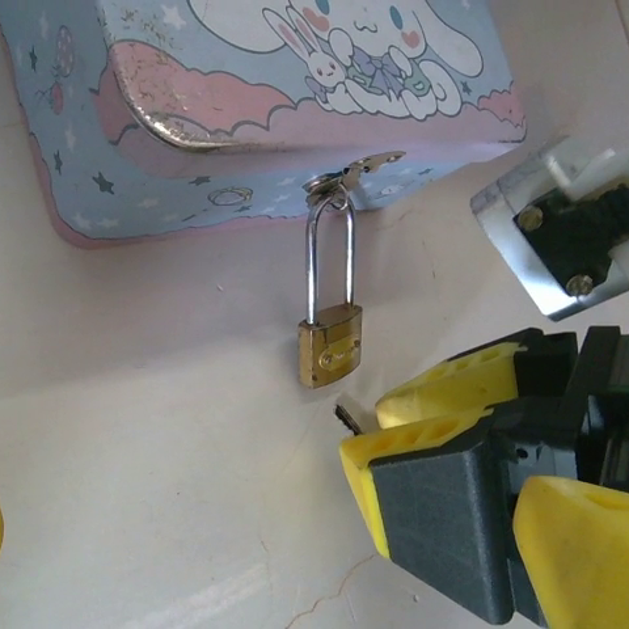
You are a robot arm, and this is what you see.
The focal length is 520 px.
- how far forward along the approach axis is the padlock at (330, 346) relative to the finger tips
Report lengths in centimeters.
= 10.1
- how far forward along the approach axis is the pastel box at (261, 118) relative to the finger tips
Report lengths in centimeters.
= 6.3
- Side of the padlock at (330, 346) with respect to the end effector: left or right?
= right
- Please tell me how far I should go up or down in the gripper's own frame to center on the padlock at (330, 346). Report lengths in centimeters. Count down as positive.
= 2.6
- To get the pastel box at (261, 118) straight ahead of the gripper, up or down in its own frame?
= up
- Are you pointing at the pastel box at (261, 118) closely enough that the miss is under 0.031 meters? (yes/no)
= No
